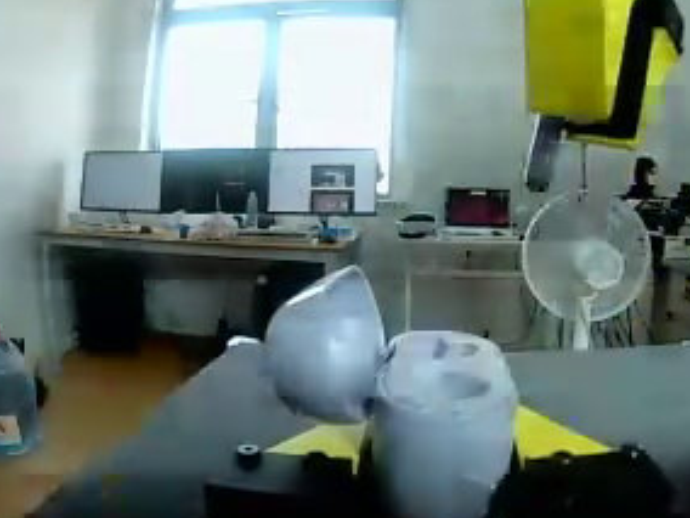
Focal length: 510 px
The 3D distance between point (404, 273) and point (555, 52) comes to 2.57 metres.
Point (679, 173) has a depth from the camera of 2.32 metres.
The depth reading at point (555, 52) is 0.10 metres.
